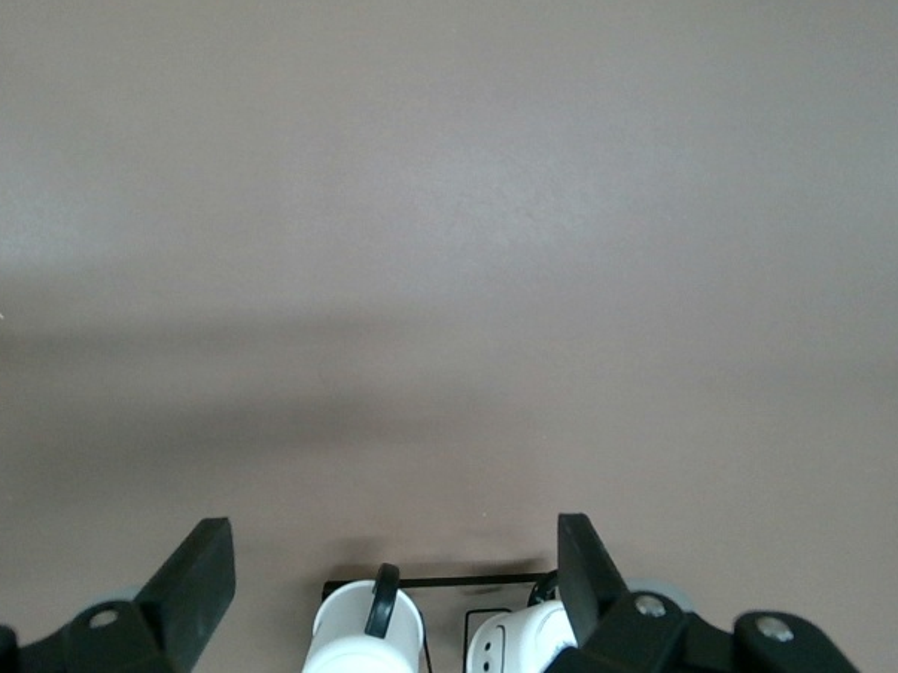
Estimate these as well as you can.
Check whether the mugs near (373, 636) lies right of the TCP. no
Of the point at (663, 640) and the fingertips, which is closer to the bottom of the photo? the point at (663, 640)
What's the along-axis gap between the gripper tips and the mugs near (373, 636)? ~23.4 cm
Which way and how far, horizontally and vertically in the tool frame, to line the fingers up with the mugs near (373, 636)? 3.2 cm to the left, 20.2 cm down
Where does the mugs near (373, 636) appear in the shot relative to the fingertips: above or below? below
